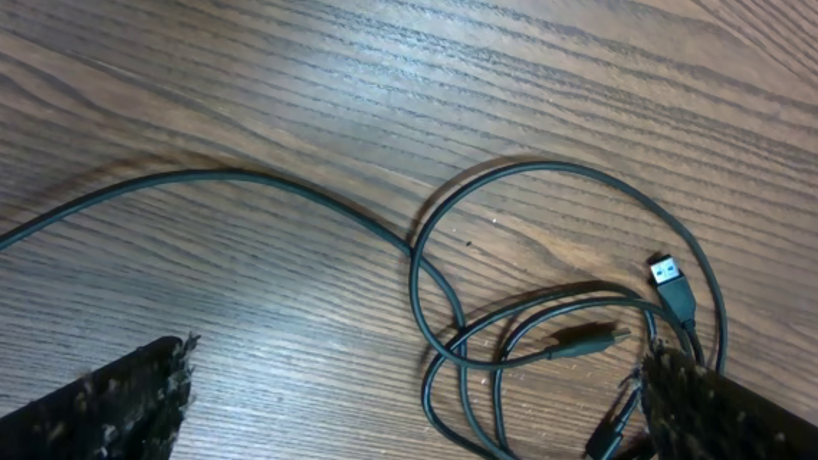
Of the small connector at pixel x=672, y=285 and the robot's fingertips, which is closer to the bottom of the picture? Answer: the robot's fingertips
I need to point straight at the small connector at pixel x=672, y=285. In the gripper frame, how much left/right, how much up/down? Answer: right 5.3 in / down 3.0 in
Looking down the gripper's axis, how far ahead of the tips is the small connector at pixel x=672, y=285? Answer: 5.2 in
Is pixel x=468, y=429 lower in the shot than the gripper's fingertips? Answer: yes
